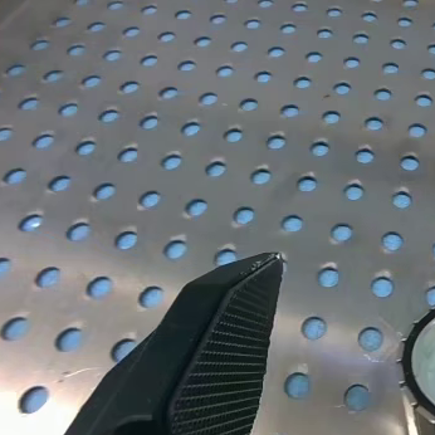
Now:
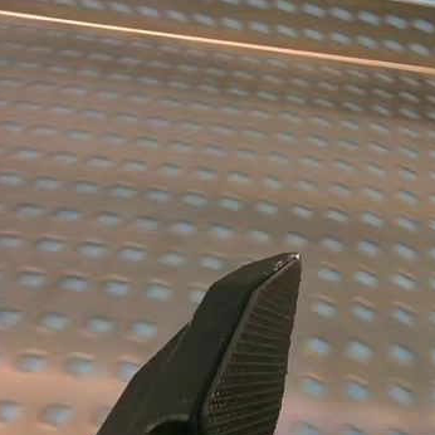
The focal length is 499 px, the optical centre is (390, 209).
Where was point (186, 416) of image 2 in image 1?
on the gripper
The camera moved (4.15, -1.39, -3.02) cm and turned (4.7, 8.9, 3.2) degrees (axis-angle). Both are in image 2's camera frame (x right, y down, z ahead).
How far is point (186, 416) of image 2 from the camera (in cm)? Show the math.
Match in image 1: it moves with the camera, so can't triangulate
Depth ≈ 5.7 cm
